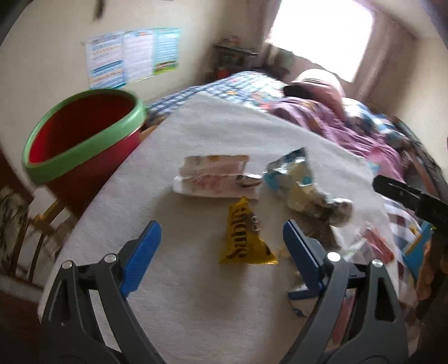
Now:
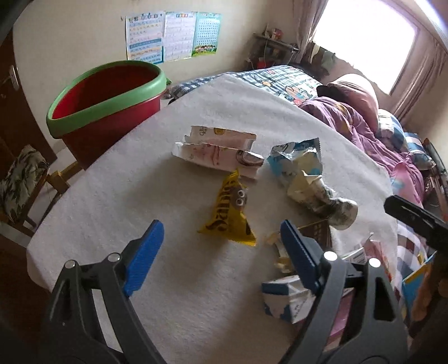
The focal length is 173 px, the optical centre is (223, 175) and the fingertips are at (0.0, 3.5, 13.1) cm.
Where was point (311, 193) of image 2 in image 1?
[309, 201]
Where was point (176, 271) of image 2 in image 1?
[209, 304]
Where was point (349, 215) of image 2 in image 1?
[346, 212]
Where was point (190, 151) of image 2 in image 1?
[191, 185]
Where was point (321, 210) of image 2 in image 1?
[321, 214]
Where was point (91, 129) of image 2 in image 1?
[78, 171]
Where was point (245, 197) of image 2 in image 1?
[258, 221]
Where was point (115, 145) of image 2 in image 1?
[106, 187]
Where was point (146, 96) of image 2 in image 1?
[129, 129]
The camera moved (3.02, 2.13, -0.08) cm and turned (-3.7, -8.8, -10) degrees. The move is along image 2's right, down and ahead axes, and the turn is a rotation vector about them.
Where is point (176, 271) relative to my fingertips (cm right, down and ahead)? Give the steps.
Same point in image 1: (209, 304)
Lens distortion: noticeable, but triangulation still works here
Without the rotation = (209, 304) rotated by (3.7, 8.8, 10) degrees = (215, 284)
Disparity in x = 215 - 176 = 39 px
Pixels from centre = 215 - 223 = -8 px
Depth = (focal length · move right - pixels from centre · move ahead) / disparity = (173 · 3.02 - (-8) · (-0.08)) / 39 = (522.46 - 0.64) / 39 = 521.82 / 39 = 13.4 cm
Right of the camera ≈ -4.2 cm
Down from the camera ≈ 8.6 cm
From the fingertips = (right, down, depth) - fingertips = (-4.2, 8.6, 13.4) - (0.0, 3.5, 13.1) = (-4.2, 5.1, 0.3) cm
Is that point where the fingertips would close? no
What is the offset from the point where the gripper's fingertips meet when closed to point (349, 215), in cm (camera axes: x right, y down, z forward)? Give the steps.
Same point in image 1: (346, 212)
Lens distortion: noticeable, but triangulation still works here
Without the rotation = (346, 212) rotated by (3.7, 8.8, 10) degrees = (380, 230)
Disparity in x = 380 - 349 = 31 px
Pixels from centre = 380 - 223 = 157 px
Depth = (focal length · move right - pixels from centre · move ahead) / disparity = (173 · 3.02 - 157 · (-0.08)) / 31 = (522.46 - (-12.56)) / 31 = 535.02 / 31 = 17.3 cm
Right of the camera ≈ 16.1 cm
Down from the camera ≈ 5.1 cm
From the fingertips = (right, down, depth) - fingertips = (16.1, 5.1, 17.3) - (0.0, 3.5, 13.1) = (16.1, 1.6, 4.2) cm
Is that point where the fingertips would close? no
